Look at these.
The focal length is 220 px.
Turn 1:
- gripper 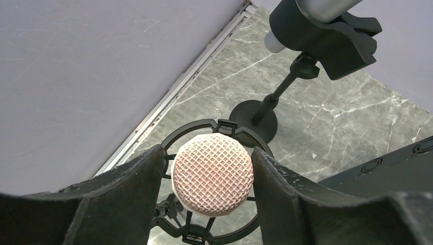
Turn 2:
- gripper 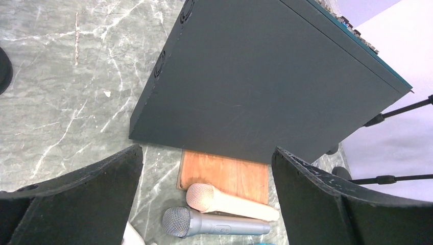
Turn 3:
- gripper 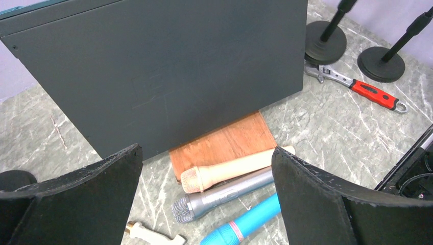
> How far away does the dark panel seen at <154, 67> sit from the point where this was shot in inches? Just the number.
13.5
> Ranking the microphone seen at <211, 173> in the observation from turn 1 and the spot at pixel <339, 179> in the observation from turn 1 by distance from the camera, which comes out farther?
spot at pixel <339, 179> in the observation from turn 1
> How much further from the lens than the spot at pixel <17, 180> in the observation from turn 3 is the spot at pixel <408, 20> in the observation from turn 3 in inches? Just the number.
5.3
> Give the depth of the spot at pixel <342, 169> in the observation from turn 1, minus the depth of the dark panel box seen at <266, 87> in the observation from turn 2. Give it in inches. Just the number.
6.4
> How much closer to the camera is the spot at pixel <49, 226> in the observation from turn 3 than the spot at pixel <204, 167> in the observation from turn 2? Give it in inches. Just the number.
14.3
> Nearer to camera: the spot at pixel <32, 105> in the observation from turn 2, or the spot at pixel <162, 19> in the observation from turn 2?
spot at pixel <32, 105> in the observation from turn 2
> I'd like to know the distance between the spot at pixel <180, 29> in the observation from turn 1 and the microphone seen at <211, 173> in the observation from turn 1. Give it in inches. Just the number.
14.6
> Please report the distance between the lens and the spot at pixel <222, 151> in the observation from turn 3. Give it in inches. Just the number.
18.3
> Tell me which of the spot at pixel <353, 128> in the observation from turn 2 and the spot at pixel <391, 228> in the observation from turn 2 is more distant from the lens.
spot at pixel <353, 128> in the observation from turn 2
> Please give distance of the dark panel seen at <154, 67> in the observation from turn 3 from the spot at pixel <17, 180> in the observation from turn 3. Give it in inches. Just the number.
15.0
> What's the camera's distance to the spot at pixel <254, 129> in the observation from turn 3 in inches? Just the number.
19.1
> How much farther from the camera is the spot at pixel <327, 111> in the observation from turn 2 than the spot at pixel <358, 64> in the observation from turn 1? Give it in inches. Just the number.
8.2
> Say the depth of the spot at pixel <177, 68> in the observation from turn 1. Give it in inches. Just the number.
20.1
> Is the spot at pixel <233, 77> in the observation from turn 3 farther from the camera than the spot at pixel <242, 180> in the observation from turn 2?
No
